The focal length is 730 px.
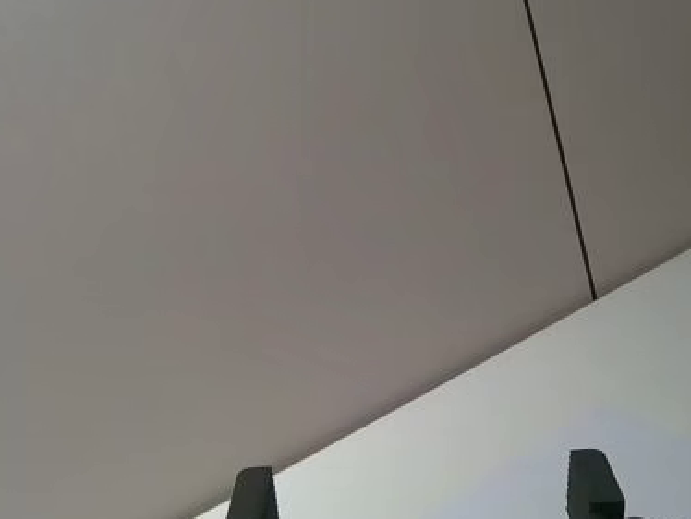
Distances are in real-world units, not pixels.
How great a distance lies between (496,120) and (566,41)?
0.299 ft

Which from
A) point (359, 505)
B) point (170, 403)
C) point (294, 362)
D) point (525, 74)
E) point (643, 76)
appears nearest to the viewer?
point (359, 505)

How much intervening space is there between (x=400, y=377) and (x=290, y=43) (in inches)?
9.86

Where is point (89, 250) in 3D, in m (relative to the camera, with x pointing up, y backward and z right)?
(0.006, -0.436, -0.150)

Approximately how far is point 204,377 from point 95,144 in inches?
6.33

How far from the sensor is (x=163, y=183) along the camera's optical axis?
449 mm

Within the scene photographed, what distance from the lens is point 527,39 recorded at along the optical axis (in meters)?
0.544

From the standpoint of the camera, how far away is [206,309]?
0.472m

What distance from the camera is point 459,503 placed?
411mm

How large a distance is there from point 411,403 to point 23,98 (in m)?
0.324

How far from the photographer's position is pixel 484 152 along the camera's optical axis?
0.544 meters

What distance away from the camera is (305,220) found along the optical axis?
0.491 meters

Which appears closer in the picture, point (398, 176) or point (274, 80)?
point (274, 80)

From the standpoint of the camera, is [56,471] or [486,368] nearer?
[56,471]

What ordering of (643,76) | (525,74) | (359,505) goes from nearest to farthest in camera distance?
(359,505), (525,74), (643,76)

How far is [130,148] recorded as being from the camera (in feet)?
1.434

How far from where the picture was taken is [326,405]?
519mm

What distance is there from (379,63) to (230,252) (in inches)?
6.45

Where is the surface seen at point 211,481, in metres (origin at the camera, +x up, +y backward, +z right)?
(-0.146, -0.490, -0.088)

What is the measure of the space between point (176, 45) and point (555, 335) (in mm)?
351

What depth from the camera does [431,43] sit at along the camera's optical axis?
51.1 cm

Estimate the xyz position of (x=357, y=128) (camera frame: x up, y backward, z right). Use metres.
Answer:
(0.090, -0.497, 0.009)

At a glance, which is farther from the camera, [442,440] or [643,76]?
[643,76]
